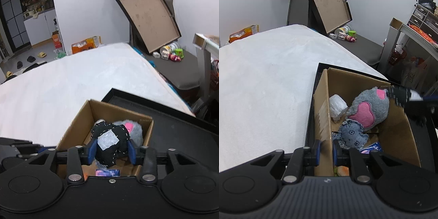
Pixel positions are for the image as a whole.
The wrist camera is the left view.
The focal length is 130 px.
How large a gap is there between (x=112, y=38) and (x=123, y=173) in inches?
65.01

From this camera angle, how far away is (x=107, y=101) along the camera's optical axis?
407 mm

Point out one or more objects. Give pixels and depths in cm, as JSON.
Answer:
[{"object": "box", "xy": [78, 128], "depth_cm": 27.1}, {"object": "black stitched soft toy", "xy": [109, 140], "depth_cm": 13.2}]

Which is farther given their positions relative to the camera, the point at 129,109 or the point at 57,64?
the point at 57,64

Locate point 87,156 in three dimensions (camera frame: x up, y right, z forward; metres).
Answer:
(-0.036, -0.017, 0.092)

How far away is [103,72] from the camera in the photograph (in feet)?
1.712

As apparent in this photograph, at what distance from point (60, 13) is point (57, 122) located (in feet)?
4.642

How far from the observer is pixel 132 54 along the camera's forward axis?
1.936 ft

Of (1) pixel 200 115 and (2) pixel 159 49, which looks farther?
(2) pixel 159 49

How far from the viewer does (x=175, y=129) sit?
323 millimetres

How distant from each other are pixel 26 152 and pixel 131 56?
23.34 inches

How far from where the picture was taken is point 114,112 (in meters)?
0.278

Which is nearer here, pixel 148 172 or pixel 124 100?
pixel 148 172

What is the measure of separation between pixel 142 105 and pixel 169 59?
441 millimetres

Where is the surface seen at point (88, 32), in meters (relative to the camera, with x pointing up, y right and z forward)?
(0.960, -0.267, 1.345)

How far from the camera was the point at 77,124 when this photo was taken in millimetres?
262

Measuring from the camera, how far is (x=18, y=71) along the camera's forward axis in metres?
1.561

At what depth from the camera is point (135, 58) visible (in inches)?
22.30
